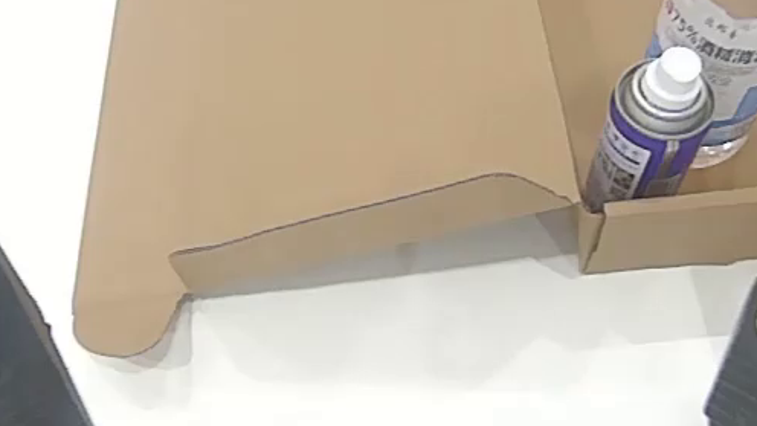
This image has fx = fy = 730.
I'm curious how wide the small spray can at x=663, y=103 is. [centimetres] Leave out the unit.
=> 4.1
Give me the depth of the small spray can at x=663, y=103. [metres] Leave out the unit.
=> 0.303
